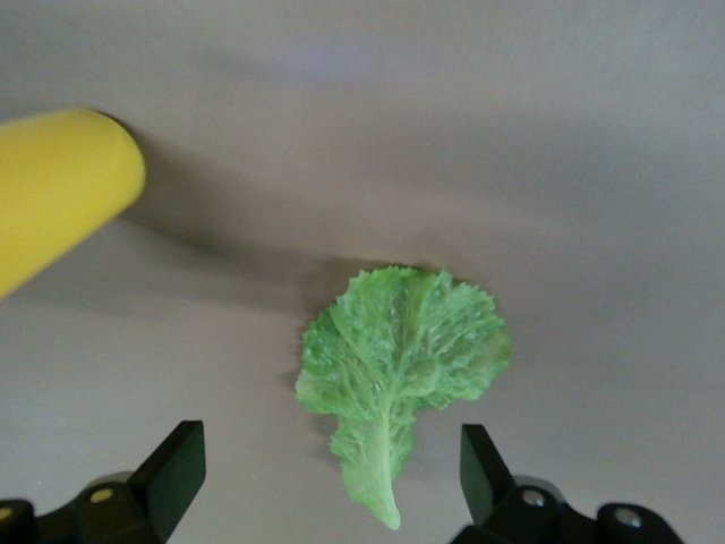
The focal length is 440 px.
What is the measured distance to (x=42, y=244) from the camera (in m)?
0.139

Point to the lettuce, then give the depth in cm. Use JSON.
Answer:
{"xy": [400, 350], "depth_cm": 23.9}

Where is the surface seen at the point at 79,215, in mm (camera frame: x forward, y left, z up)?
(158, 104, 21)

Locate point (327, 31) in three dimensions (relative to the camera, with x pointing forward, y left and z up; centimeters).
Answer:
(18.3, 1.6, 10.2)

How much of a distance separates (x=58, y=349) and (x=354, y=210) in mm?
198

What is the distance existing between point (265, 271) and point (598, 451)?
26.5 centimetres

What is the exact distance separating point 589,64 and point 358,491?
0.860ft

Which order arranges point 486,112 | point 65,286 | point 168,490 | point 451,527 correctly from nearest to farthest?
point 168,490
point 486,112
point 65,286
point 451,527

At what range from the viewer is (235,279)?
239 millimetres

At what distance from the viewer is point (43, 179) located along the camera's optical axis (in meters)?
0.142

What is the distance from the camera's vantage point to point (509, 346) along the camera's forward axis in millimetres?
252

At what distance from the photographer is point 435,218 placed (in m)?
0.224

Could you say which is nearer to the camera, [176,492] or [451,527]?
[176,492]

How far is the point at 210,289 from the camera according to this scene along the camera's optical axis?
0.793ft

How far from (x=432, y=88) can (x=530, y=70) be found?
44 mm

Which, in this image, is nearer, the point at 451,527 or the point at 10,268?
the point at 10,268

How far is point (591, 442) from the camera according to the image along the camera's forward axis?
0.305 metres

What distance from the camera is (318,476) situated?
0.318 meters
